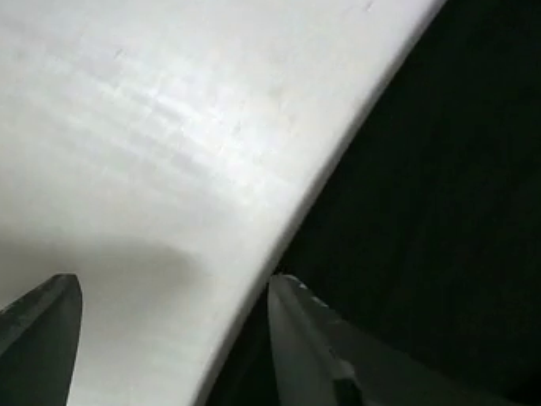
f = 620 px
Measured from the camera, the spot at (336, 207) is 19 centimetres away.
The spot at (524, 46) appears at a camera distance of 22 centimetres.
The distance from the camera to the spot at (339, 239) comes out to 19 centimetres.
